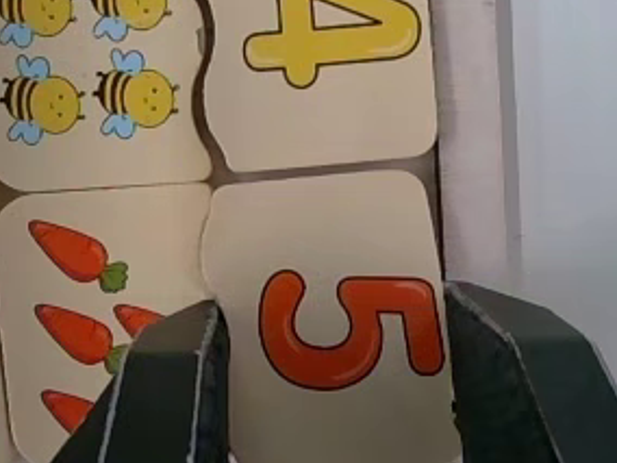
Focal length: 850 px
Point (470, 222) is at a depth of 11 cm.
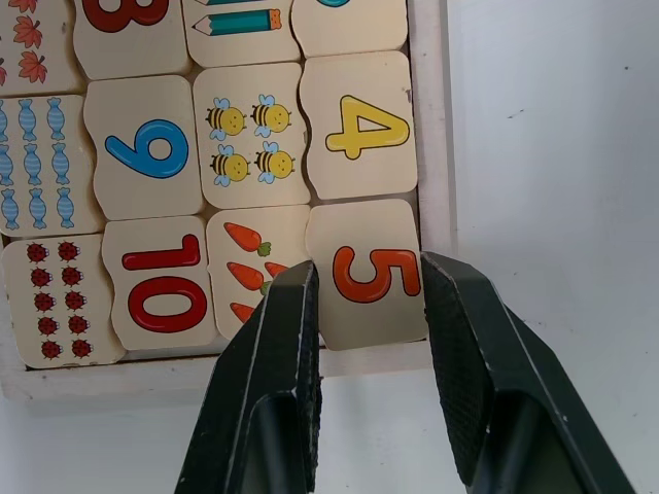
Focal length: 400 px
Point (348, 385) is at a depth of 12 cm.
